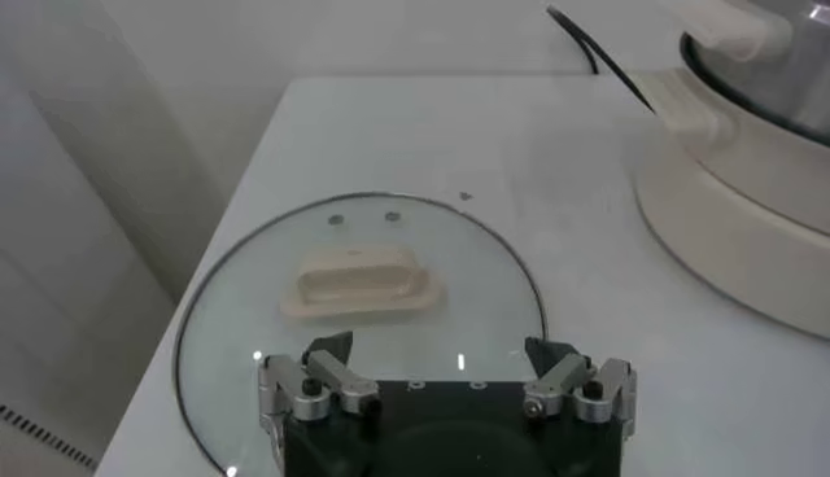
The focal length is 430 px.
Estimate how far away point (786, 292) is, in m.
0.310
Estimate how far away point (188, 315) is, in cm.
34.1
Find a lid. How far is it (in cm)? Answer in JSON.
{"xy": [433, 297], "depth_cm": 31.5}
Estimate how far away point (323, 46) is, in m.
0.598
